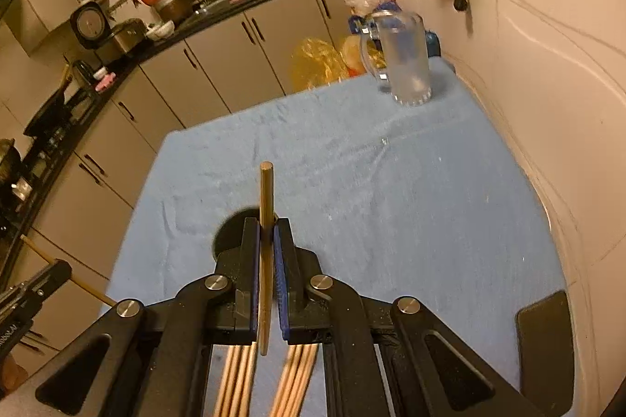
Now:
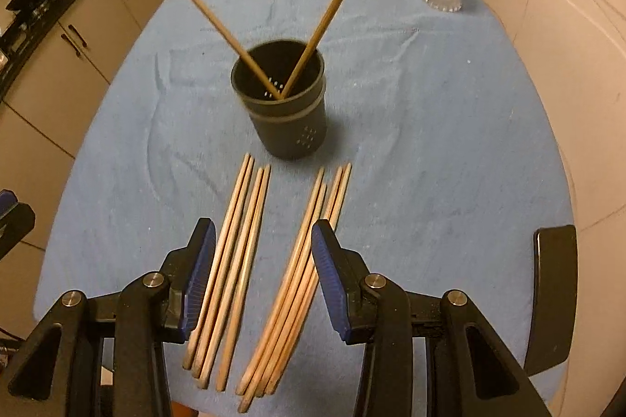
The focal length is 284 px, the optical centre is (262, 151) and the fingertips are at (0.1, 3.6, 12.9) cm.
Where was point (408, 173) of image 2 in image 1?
[381, 292]
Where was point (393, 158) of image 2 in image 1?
[366, 282]
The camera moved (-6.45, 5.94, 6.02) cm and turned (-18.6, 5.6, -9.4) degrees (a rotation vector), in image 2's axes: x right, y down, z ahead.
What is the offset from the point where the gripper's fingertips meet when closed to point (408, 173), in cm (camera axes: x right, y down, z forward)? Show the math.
Match in image 1: (381, 292)
Lens distortion: noticeable, but triangulation still works here
Corrected for the turn = (381, 292) rotated by (18.6, -5.6, 9.4) degrees = (325, 200)
Shift in x = 325 - 408 = -83 px
Pixels from centre = 325 - 262 = 63 px
Depth = (focal length * move right - pixels from centre * move ahead) / shift = (284 * (-6.45) - 63 * 6.02) / (-83) = (-1831.8 - 379.26) / (-83) = -2211.06 / (-83) = 26.6 cm
Right of the camera: about 15.2 cm
Down from the camera: about 2.3 cm
From the fingertips = (right, down, depth) - fingertips = (15.2, 2.3, 26.6) - (0.1, 3.6, 12.9) = (15.1, -1.3, 13.7) cm
Between the fingers? no
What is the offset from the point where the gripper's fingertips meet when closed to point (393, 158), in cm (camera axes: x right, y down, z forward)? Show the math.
Match in image 1: (366, 282)
Lens distortion: noticeable, but triangulation still works here
Corrected for the turn = (366, 282) rotated by (18.6, -5.6, 9.4) degrees = (315, 191)
Shift in x = 315 - 393 = -78 px
Pixels from centre = 315 - 262 = 53 px
Depth = (focal length * move right - pixels from centre * move ahead) / shift = (284 * (-6.45) - 53 * 6.02) / (-78) = (-1831.8 - 319.06) / (-78) = -2150.86 / (-78) = 27.6 cm
Right of the camera: about 13.8 cm
Down from the camera: about 0.7 cm
From the fingertips = (right, down, depth) - fingertips = (13.8, 0.7, 27.6) - (0.1, 3.6, 12.9) = (13.7, -2.9, 14.7) cm
Between the fingers? no
